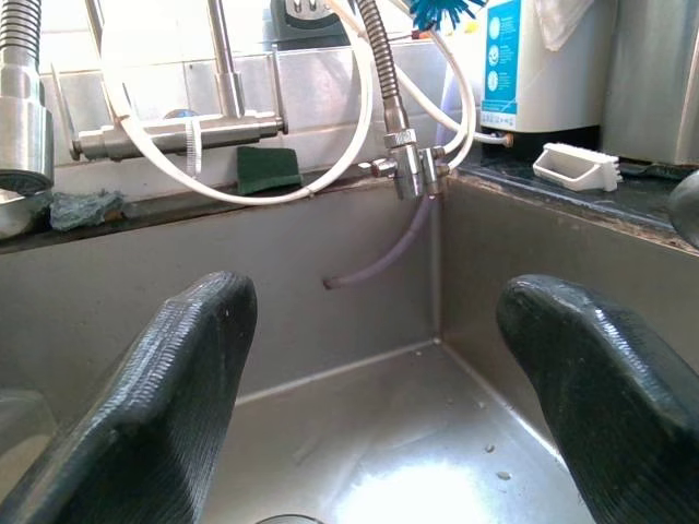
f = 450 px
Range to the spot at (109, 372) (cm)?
6.2
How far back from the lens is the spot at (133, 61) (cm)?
38.3
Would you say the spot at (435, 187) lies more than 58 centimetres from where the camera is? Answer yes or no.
no
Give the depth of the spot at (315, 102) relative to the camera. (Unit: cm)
44.8
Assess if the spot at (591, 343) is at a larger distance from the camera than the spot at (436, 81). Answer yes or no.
no
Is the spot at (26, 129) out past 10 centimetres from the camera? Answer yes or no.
yes
